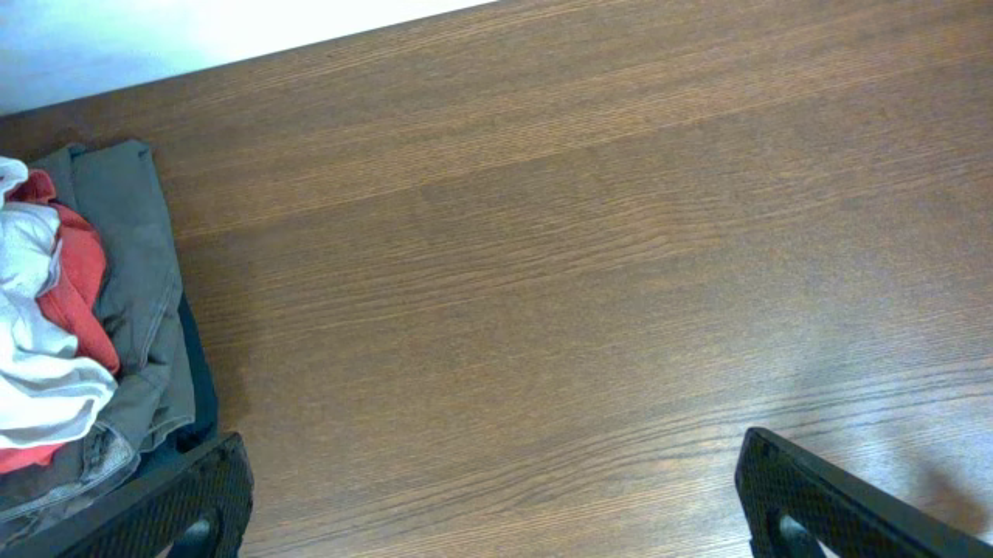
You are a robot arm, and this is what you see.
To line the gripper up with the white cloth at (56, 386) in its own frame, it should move 27 cm left and 12 cm down.
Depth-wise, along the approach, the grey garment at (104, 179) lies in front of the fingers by 31 cm.
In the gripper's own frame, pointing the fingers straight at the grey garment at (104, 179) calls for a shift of 31 cm left and 3 cm down.
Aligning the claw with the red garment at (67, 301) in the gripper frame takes 28 cm left and 8 cm down.
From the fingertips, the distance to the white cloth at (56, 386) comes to 35 cm.
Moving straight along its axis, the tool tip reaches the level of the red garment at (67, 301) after 22 cm.
